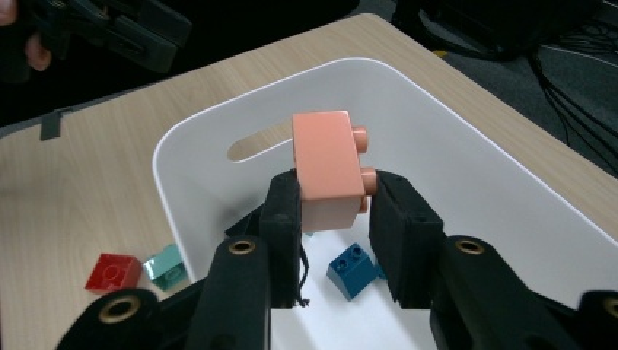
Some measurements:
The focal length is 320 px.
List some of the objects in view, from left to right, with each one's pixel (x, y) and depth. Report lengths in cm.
1. red toy brick: [112, 271], 27.8 cm
2. teal toy brick: [165, 270], 26.4 cm
3. blue toy brick: [353, 269], 25.7 cm
4. white plastic bin: [477, 188], 21.4 cm

